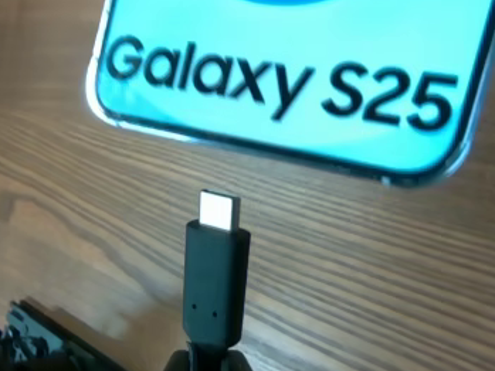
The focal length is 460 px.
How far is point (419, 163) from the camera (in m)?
0.069
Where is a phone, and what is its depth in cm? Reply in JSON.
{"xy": [304, 55], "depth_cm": 7.7}
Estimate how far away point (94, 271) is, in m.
0.513
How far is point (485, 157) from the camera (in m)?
0.297
